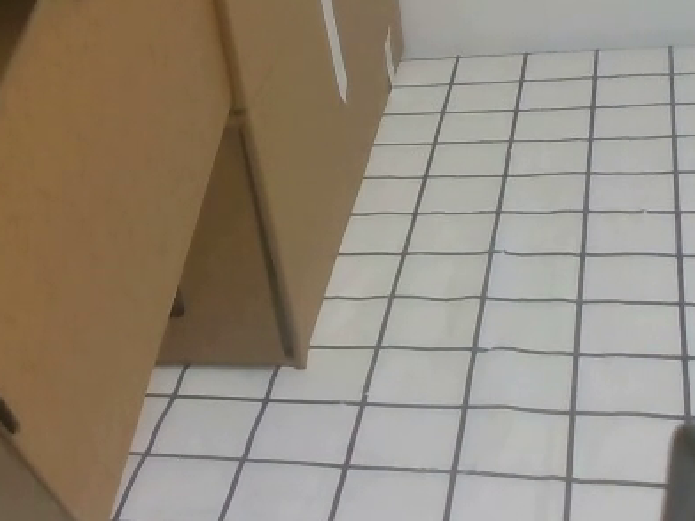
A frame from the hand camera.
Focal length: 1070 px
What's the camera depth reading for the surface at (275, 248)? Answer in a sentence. From the viewpoint of this photo, the surface at (275, 248) is 476 millimetres away.
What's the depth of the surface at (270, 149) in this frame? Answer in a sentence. The surface at (270, 149) lies at roughly 463 millimetres from the camera.
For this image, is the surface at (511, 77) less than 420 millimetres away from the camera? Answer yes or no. no
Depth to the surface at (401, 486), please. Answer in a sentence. The surface at (401, 486) lies at roughly 451 millimetres from the camera.
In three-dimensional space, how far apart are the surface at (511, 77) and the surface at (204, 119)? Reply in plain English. Straight-line distance, the surface at (511, 77) to the surface at (204, 119): 376 millimetres.
